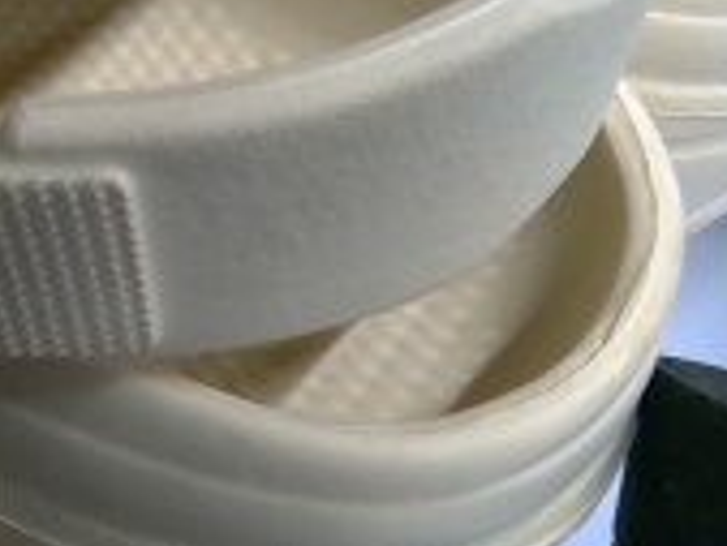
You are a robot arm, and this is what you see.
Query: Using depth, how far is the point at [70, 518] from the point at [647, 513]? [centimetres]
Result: 5.6 cm
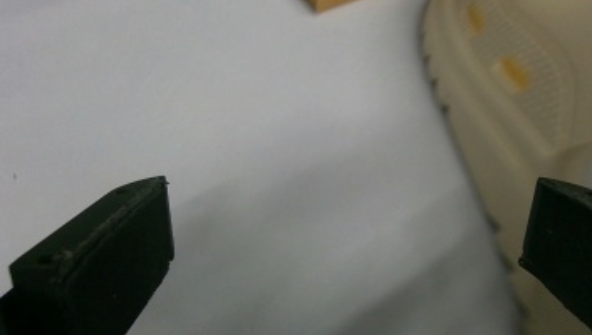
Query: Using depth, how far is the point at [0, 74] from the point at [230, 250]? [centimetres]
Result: 14.5 cm
